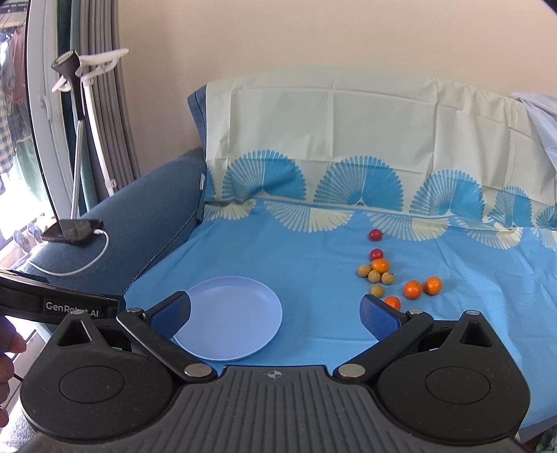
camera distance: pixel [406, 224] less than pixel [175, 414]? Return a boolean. False
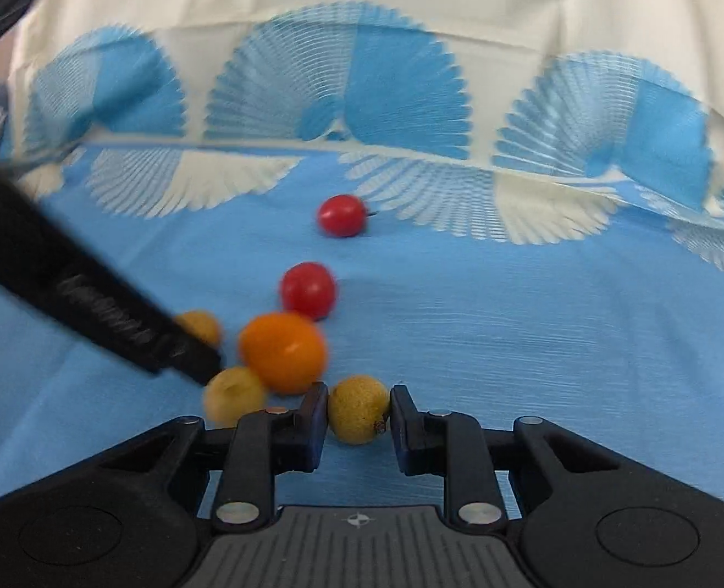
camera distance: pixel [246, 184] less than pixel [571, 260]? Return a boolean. False
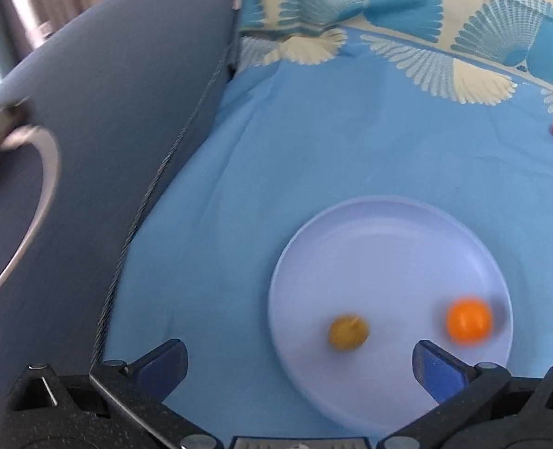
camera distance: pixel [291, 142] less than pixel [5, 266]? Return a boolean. False
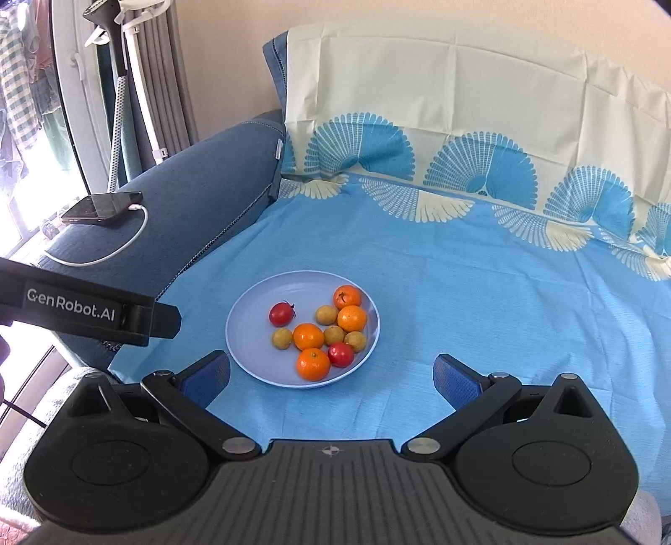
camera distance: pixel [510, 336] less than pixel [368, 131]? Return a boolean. True
